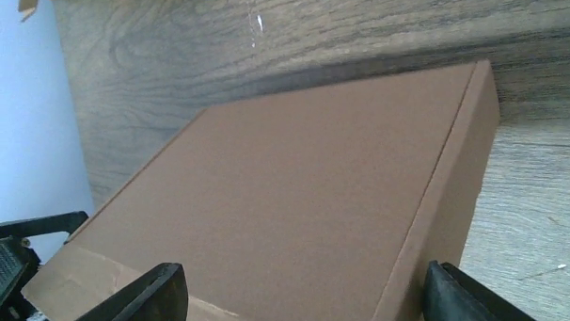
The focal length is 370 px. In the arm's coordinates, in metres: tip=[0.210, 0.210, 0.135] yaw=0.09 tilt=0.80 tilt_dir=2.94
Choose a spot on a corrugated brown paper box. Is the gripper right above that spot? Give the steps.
Corrugated brown paper box: at (304, 207)
Going straight down, the gripper lands at: (320, 275)
Gap right in the picture ≈ -0.027 m
Gap up in the picture ≈ 0.006 m
Picture right, in the arm's axes = (cos(yaw), sin(yaw)) = (cos(0.09), sin(0.09)) = (0.996, 0.090)
Picture up, in the arm's axes = (-sin(yaw), cos(yaw)) = (-0.090, 0.996)
Move = gap right * picture right + gap up * picture up = -0.027 * (0.996, 0.090) + 0.006 * (-0.090, 0.996) = (-0.027, 0.004) m
Target = tip + move = (0.210, 0.210) + (-0.027, 0.004) = (0.183, 0.214) m
Distance to move = sqrt((-0.027)^2 + 0.004^2) = 0.027 m
Lined up (within 0.02 m)? 0.027 >= 0.02, so no
